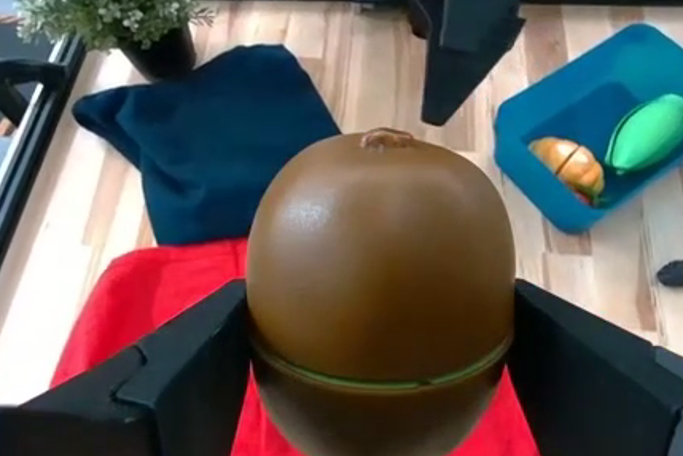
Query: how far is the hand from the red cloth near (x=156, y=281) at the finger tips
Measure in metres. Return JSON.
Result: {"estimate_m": 0.398}
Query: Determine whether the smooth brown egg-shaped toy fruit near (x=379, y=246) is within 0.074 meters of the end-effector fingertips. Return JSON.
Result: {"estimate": true}
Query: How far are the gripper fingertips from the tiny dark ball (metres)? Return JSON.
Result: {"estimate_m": 0.415}
